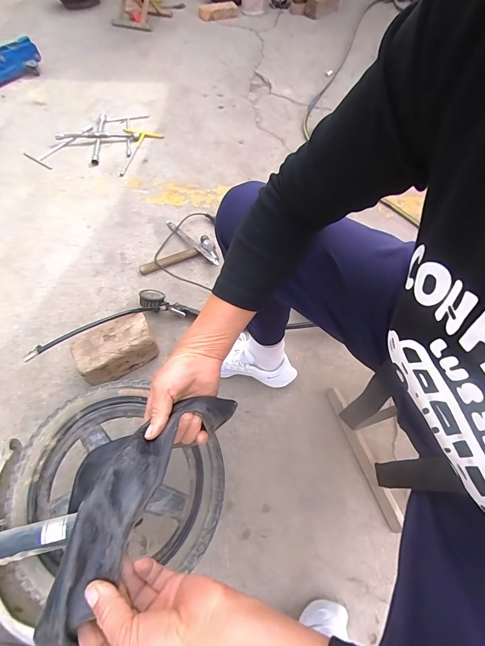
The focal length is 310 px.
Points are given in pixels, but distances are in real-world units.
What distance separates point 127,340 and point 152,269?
29.9cm

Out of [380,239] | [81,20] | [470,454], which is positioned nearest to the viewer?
[470,454]

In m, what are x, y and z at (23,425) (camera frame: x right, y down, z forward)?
(-0.537, 0.247, 0.751)

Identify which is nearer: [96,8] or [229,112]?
[229,112]

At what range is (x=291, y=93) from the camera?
148.3 centimetres

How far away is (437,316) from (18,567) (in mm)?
612

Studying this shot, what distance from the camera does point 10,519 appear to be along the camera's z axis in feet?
1.500

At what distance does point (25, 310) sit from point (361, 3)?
8.843 ft

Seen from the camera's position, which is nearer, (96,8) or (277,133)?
(277,133)

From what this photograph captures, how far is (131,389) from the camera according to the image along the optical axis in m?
0.562

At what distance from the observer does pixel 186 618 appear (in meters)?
0.229

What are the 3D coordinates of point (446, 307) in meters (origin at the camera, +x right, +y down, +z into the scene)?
(0.133, -0.012, 0.206)

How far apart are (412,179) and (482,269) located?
0.121 meters

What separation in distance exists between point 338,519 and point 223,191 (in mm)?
1112

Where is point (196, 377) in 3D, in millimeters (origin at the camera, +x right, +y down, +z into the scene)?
(-57, 64, 376)

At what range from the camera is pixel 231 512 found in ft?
2.249

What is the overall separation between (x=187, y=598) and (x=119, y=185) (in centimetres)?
122.3

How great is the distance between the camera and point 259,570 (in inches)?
25.24

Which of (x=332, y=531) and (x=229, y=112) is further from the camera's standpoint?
(x=229, y=112)

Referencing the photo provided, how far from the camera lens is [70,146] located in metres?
1.183

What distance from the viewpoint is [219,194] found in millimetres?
1180

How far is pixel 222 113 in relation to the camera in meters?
1.376

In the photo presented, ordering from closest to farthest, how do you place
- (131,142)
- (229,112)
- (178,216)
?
(178,216), (131,142), (229,112)
